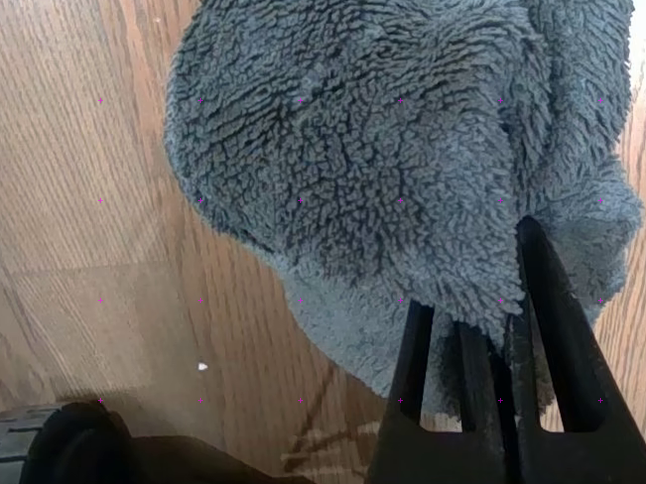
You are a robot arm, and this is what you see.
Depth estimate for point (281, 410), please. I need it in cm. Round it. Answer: 54 cm
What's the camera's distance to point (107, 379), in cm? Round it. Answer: 56 cm
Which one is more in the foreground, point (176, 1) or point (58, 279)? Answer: Point (176, 1)
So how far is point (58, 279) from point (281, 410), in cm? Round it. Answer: 20 cm
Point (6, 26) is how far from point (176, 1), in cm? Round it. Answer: 11 cm
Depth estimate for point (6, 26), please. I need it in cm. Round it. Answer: 46 cm
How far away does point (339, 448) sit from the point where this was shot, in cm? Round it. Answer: 55 cm
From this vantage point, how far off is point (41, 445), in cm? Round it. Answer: 49 cm
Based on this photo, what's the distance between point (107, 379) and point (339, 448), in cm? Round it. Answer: 20 cm
